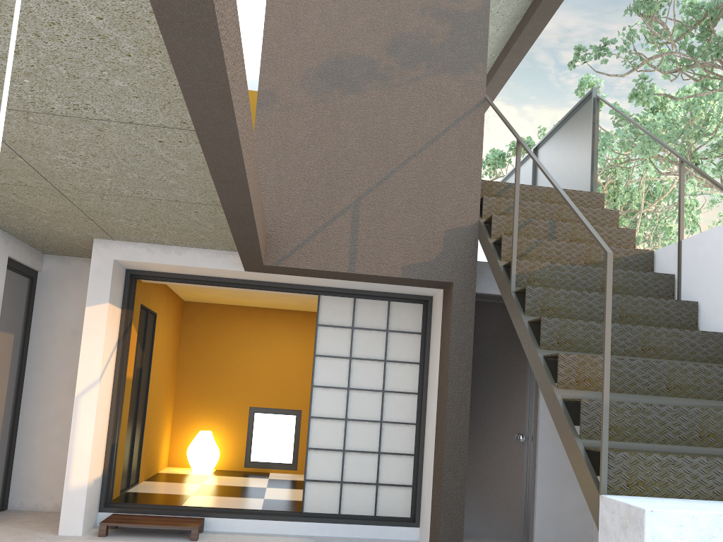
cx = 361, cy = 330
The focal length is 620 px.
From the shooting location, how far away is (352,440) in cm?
525

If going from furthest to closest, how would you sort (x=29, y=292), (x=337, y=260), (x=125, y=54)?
(x=29, y=292) > (x=337, y=260) > (x=125, y=54)

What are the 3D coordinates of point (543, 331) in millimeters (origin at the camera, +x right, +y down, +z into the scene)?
(1010, 8, 3465)

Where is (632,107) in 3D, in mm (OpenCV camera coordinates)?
(7337, -6025, 16890)

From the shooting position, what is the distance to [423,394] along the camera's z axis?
5255 millimetres

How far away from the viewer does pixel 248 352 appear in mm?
7890

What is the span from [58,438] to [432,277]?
3442 mm

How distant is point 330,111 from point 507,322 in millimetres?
2184

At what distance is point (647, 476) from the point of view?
2668 millimetres

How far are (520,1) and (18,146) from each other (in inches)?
209

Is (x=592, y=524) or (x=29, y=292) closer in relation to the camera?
(x=592, y=524)

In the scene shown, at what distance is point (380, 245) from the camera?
4647 mm

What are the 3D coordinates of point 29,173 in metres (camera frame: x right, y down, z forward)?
(-1.77, -0.83, 3.31)

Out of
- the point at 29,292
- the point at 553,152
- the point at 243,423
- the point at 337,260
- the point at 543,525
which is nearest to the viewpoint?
the point at 337,260

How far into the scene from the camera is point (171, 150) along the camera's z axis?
112 inches

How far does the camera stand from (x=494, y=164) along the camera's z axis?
36.4 ft

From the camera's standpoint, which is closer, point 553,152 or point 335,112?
point 335,112

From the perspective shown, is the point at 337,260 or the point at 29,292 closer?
the point at 337,260

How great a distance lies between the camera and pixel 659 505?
2418 millimetres

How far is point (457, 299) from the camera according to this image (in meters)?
4.67

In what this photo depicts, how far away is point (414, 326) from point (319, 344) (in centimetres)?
84

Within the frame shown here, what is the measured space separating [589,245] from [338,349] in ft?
7.12

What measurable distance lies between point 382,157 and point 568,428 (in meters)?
2.63
